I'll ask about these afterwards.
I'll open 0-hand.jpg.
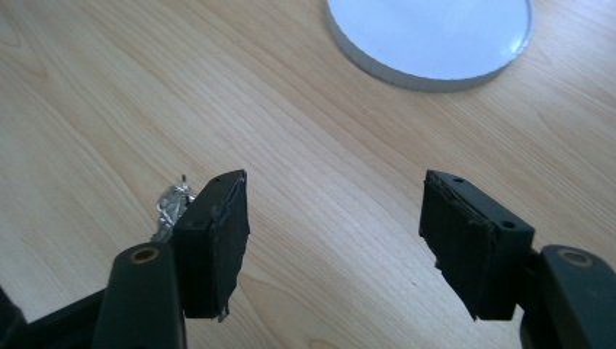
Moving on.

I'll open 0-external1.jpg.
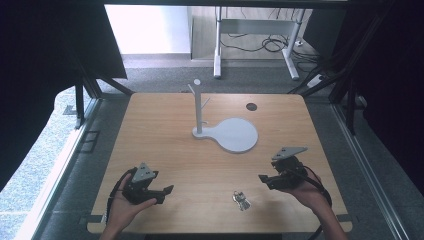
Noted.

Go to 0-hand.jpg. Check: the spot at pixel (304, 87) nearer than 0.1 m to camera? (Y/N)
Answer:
N
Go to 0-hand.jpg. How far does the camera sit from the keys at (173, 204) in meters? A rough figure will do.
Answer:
roughly 0.21 m
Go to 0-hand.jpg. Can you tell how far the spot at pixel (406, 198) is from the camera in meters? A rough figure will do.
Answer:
roughly 0.21 m
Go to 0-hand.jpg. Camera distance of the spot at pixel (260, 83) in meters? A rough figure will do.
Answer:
roughly 0.24 m
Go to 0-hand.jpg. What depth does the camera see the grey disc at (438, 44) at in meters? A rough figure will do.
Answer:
roughly 0.24 m
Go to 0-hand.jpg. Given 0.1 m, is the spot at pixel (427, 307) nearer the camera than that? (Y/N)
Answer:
N
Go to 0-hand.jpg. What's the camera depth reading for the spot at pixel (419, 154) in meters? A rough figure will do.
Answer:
roughly 0.22 m
